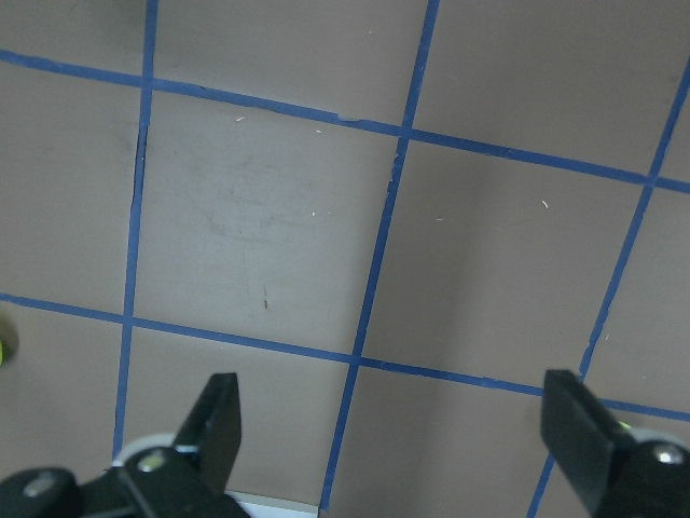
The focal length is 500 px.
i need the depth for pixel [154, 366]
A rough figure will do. 53 centimeters.
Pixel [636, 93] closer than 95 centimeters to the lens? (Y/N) Y.
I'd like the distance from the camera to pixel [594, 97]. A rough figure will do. 46 centimeters.
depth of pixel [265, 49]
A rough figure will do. 45 centimeters.
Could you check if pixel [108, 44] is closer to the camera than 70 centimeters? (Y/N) Y.
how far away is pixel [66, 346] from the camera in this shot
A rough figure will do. 53 centimeters.
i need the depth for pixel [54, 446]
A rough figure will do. 56 centimeters.
